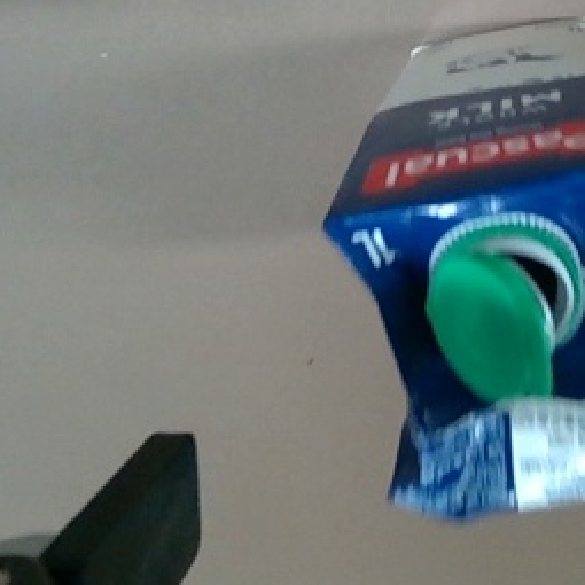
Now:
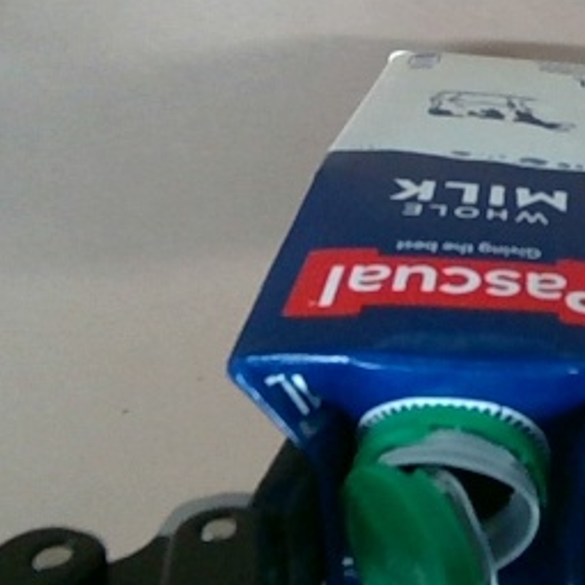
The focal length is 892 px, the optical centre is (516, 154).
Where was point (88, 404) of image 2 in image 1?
[277, 356]
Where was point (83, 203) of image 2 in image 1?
[272, 154]
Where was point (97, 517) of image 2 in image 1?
[286, 466]
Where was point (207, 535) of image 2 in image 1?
on the gripper
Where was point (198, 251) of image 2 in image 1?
hidden
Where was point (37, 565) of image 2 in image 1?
on the gripper
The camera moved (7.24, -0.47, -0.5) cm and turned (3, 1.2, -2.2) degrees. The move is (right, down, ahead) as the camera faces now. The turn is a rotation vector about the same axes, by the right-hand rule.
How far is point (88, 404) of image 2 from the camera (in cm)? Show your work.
In image 1: (277, 356)
Lens distortion: small
With the camera's turn undone = (277, 356) rotated by (-3, -1.2, 2.2) degrees = (245, 397)
Disparity in x = 245 - 88 = 157 px
Pixels from centre = 245 - 516 = -271 px
Depth = (focal length · move right - pixels from centre · move ahead) / disparity = (892 · 7.24 - (-271) · (-0.5)) / 157 = (6458.08 - 135.5) / 157 = 6322.58 / 157 = 40.3 cm
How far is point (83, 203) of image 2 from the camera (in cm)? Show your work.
In image 1: (272, 154)
Lens distortion: small
With the camera's turn undone = (272, 154) rotated by (-3, -1.2, 2.2) degrees = (251, 191)
Disparity in x = 251 - 83 = 168 px
Pixels from centre = 251 - 516 = -265 px
Depth = (focal length · move right - pixels from centre · move ahead) / disparity = (892 · 7.24 - (-265) · (-0.5)) / 168 = (6458.08 - 132.5) / 168 = 6325.58 / 168 = 37.7 cm
